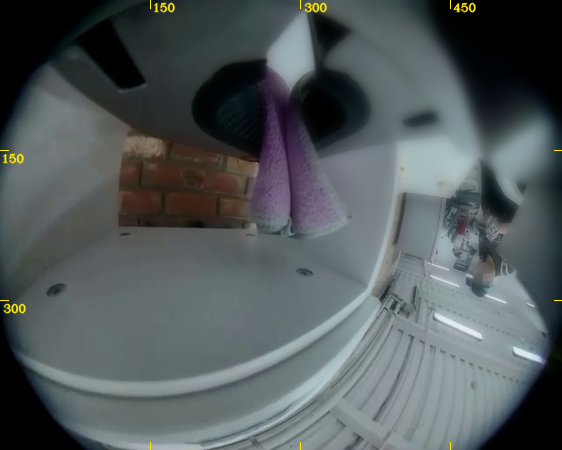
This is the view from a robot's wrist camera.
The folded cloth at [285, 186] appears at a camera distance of 3 inches.
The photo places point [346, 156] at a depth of 5 inches.
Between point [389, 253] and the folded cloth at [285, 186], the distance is 85 inches.
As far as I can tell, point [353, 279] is 4 inches from the camera.
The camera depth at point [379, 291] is 74 inches.
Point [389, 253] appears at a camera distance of 61 inches.
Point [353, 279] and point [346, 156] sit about 5 inches from each other.
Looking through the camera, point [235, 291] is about 3 inches away.
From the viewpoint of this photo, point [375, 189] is 4 inches away.
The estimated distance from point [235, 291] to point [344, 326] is 3 inches.
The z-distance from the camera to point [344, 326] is 3 inches.
